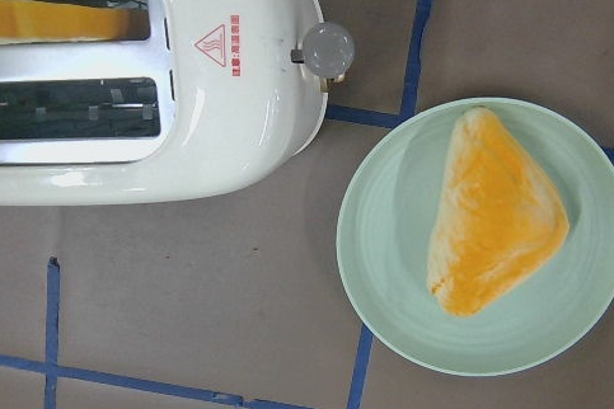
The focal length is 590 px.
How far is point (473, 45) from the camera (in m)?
0.39
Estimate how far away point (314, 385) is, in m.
0.46
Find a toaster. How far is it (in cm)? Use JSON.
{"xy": [191, 107], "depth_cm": 25.9}
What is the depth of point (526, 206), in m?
0.37
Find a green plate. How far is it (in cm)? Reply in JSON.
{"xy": [543, 314], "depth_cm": 43.0}
